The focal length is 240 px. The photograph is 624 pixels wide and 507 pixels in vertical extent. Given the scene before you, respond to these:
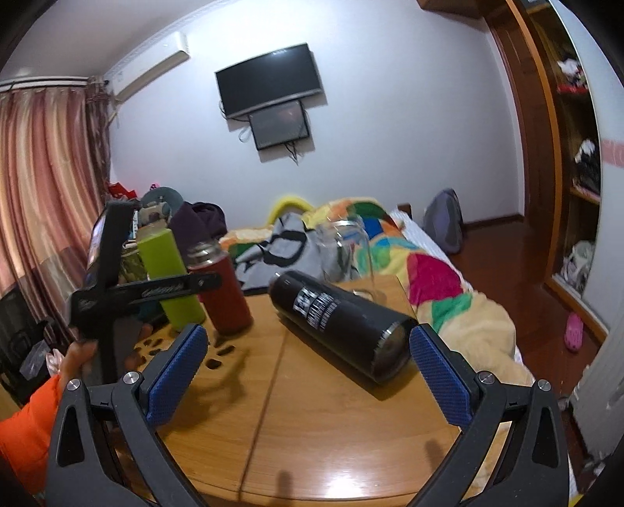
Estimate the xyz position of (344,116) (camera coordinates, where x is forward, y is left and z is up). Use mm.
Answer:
(1524, -281, 1044)

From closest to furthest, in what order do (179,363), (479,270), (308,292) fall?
1. (179,363)
2. (308,292)
3. (479,270)

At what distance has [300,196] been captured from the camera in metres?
1.815

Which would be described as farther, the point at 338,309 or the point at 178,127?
the point at 178,127

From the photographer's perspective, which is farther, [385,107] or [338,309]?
[385,107]

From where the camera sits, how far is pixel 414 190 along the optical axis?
1.712 metres

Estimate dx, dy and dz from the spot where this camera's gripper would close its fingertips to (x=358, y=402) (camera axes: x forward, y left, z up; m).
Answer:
(0.051, -0.044, -0.088)

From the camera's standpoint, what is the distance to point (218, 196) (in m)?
1.855

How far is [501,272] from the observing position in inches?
46.52

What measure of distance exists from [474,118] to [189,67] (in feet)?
7.969

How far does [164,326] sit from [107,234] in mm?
284

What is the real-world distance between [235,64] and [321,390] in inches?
79.75

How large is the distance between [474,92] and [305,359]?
230.4cm

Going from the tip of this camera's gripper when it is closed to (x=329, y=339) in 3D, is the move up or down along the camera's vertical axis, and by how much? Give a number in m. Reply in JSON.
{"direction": "down", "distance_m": 0.039}

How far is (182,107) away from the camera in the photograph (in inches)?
60.20

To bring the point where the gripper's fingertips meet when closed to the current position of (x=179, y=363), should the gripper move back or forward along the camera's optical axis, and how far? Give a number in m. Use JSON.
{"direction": "back", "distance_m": 0.048}

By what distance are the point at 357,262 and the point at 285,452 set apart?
221 mm

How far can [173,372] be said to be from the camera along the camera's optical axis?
7.6 cm

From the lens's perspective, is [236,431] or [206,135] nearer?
[236,431]

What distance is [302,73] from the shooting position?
1349 millimetres

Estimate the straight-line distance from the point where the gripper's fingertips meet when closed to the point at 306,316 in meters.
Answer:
0.121

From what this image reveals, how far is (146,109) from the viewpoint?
1.524m

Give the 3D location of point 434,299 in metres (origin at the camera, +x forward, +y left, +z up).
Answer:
(0.453, -0.270, -0.084)

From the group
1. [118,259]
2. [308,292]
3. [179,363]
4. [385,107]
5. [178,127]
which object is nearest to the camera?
[179,363]

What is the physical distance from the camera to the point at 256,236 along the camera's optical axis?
102.4 centimetres

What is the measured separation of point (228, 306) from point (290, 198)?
5.221 feet

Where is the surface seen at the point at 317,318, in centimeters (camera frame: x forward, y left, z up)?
(23.1, -1.1, -5.8)
